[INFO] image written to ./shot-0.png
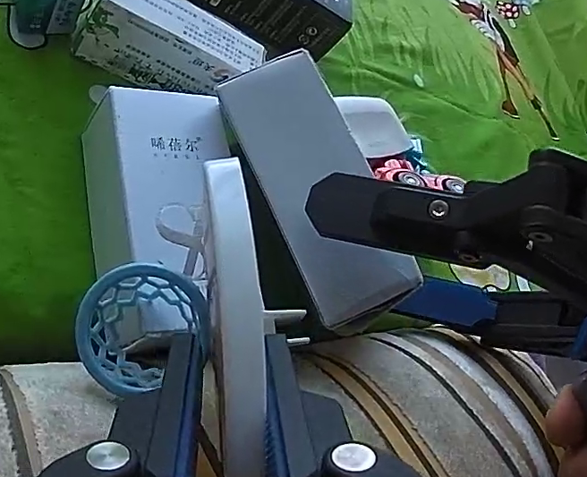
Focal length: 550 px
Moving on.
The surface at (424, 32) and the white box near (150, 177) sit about 31.6 cm from each other.
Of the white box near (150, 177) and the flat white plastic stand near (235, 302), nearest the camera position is the flat white plastic stand.
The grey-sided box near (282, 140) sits 17.5 cm from the camera.
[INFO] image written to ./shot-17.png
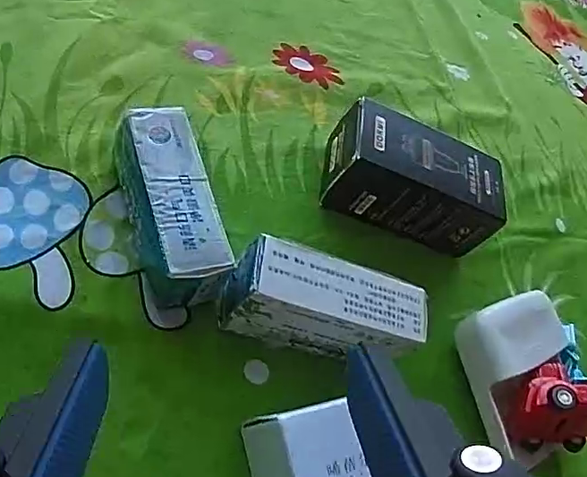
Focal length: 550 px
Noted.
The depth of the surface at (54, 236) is 19.6 cm.
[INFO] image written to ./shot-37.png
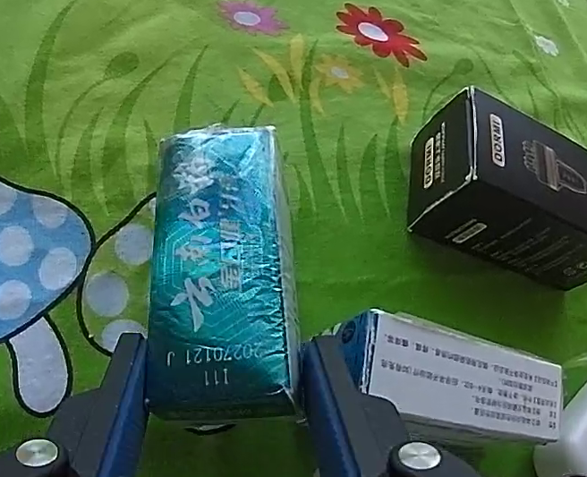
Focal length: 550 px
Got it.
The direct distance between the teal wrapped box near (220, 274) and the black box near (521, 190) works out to 10.4 cm.
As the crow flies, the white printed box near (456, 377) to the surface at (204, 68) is 12.7 cm.
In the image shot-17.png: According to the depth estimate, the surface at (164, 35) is 26.7 cm from the camera.
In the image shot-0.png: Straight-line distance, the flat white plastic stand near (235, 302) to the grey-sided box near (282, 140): 8.9 cm.
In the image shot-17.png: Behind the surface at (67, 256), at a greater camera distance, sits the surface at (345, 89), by 10.7 cm.
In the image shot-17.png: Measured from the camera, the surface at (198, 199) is 19.3 cm away.
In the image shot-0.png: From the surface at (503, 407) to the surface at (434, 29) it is 32.9 cm.
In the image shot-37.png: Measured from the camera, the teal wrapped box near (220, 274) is 10.8 cm away.
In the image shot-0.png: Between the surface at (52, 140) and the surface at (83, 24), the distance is 5.0 cm.
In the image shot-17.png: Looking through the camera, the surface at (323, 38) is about 32.0 cm away.
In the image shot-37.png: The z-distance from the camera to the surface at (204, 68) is 18.1 cm.
